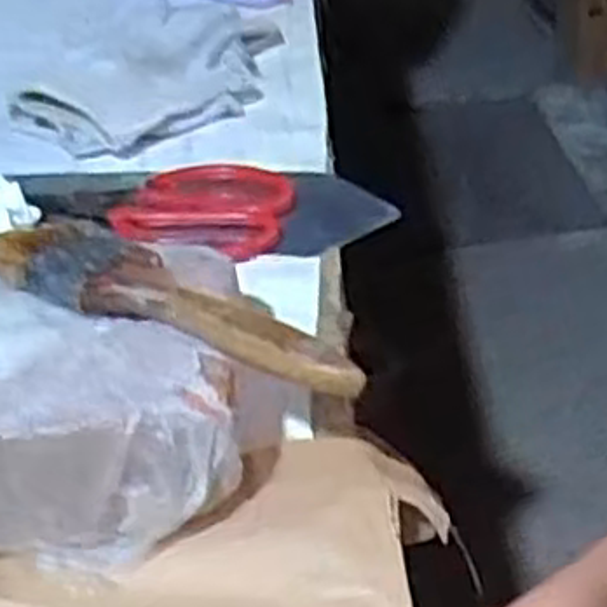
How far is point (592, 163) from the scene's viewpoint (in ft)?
6.518

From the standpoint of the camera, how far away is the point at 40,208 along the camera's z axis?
0.675m

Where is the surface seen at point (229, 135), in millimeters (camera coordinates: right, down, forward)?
(-47, -107, 771)

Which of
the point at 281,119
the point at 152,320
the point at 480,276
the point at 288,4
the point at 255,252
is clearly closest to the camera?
the point at 152,320

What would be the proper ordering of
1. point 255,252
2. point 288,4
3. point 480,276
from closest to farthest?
point 255,252
point 288,4
point 480,276

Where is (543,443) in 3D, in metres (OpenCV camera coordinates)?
(0.351, 0.205, 1.701)

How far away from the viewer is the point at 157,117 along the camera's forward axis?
76.5cm

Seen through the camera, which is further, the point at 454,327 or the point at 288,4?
the point at 454,327

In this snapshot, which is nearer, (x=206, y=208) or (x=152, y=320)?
(x=152, y=320)

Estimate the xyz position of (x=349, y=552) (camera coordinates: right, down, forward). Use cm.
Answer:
(1.7, 9.2, 43.3)

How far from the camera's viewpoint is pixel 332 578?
425 millimetres

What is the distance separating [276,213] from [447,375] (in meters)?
1.116

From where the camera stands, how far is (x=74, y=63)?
79.6 cm

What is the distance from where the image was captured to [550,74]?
2.214 metres

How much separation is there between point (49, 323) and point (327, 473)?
0.415 ft

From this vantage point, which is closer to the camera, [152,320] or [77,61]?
[152,320]

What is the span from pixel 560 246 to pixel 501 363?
0.248 m

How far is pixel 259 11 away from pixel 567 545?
0.987 meters

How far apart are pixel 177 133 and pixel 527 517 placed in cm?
104.1

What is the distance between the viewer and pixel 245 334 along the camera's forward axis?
0.446 m

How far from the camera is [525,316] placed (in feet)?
6.069

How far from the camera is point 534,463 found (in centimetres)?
168.1

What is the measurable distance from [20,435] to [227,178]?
303mm
